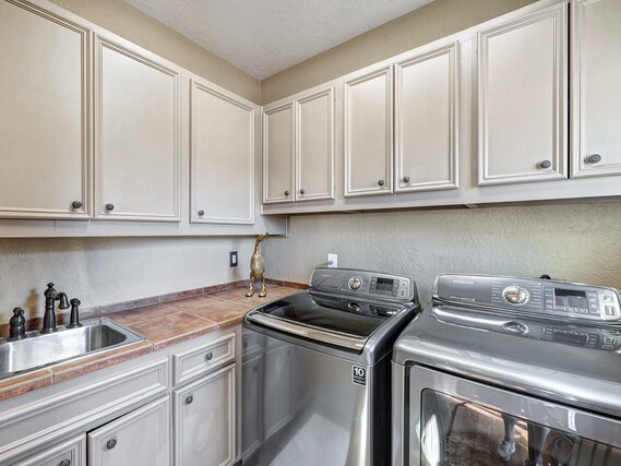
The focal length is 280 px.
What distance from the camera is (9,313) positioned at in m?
1.23

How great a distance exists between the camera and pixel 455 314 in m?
1.29

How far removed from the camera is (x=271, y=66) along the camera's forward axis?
224 centimetres

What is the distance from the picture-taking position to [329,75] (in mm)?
2119

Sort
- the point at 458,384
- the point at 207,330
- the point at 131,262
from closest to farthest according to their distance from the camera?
the point at 458,384
the point at 207,330
the point at 131,262

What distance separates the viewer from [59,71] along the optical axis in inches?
44.8

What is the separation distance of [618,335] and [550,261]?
0.45 m

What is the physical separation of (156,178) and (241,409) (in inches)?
52.7

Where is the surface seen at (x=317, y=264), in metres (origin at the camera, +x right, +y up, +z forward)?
(0.04, -0.24, 2.19)

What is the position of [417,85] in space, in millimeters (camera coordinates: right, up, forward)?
(544, 758, 1489)

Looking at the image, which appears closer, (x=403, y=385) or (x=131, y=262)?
(x=403, y=385)

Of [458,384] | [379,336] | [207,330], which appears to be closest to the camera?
[458,384]

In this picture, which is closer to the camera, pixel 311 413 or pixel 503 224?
pixel 311 413

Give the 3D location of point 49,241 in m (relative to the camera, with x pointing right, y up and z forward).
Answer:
(-1.30, -0.04, 1.35)

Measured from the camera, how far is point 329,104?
1.79m

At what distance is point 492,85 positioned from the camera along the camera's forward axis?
4.26ft

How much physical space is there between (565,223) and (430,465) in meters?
1.24

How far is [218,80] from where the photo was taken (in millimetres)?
2101

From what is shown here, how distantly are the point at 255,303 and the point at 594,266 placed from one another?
173cm

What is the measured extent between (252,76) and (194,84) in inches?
34.9

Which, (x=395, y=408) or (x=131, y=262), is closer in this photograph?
(x=395, y=408)

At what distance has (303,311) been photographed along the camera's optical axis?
1.56 metres

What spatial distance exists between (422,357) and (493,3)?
1816 millimetres
